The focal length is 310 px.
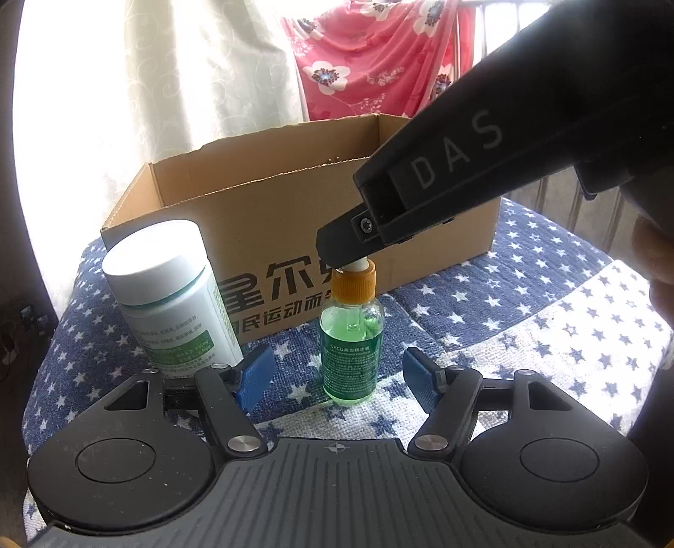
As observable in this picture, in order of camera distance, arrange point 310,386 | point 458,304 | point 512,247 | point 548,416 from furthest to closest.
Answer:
point 512,247
point 458,304
point 310,386
point 548,416

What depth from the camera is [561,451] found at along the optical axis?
5.2 cm

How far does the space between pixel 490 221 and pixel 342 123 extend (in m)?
0.229

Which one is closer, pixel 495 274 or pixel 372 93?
pixel 495 274

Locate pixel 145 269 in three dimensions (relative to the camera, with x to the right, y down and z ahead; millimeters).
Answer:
(-79, -8, 118)

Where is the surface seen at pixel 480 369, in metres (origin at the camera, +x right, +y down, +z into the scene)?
(0.096, 0.053, 0.193)

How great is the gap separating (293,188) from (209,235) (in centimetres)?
5.8

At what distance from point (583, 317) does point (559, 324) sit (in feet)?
0.103

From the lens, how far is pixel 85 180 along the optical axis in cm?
39.9

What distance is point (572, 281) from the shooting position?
0.255 metres

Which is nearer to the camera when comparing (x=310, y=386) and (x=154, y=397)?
(x=154, y=397)

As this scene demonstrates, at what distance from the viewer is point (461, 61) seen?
1017mm

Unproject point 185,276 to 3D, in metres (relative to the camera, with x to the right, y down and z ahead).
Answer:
(-0.068, -0.006, 0.134)

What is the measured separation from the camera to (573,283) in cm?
25.2

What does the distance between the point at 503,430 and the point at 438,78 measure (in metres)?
1.483

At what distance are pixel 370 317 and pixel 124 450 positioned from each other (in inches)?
4.21

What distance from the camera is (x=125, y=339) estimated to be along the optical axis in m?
0.248

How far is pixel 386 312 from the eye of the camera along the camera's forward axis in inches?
9.91

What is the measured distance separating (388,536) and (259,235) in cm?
17.9

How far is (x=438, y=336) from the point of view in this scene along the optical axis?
0.737 ft

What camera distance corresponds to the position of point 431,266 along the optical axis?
28.3cm

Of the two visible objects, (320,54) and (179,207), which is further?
(320,54)

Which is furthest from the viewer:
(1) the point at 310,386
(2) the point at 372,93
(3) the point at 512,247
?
(2) the point at 372,93
